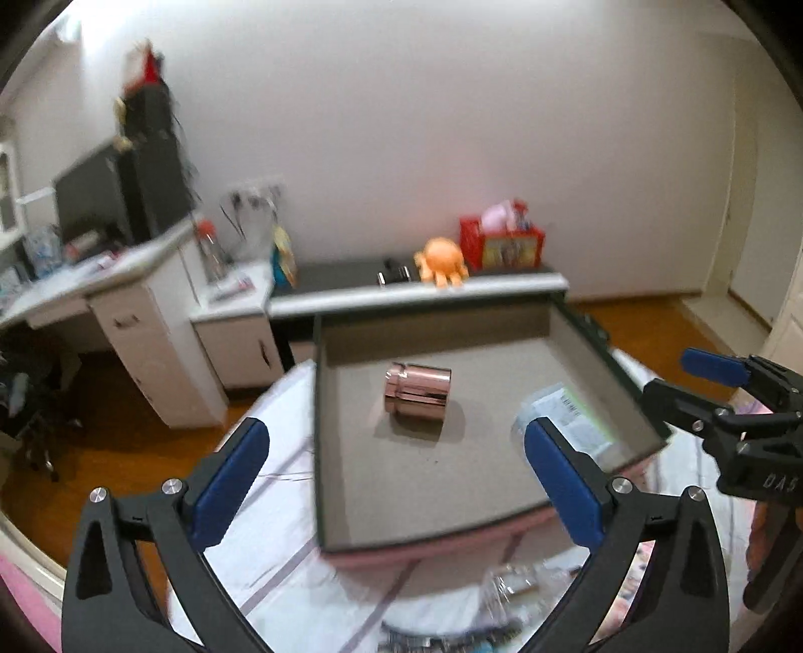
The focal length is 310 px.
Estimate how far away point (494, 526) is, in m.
0.15
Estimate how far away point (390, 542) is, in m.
0.14
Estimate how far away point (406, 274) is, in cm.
111.7
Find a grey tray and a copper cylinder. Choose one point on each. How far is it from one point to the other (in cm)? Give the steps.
Grey tray: pixel (401, 502), depth ≈ 20.8 cm
Copper cylinder: pixel (418, 388), depth ≈ 23.6 cm
Difference in the image plane ≈ 8.6 cm
Depth difference = 23.6 - 20.8 = 2.8 cm
Straight-line distance = √(difference in the image plane² + depth difference²) = √(8.6² + 2.8²) = 9.0 cm
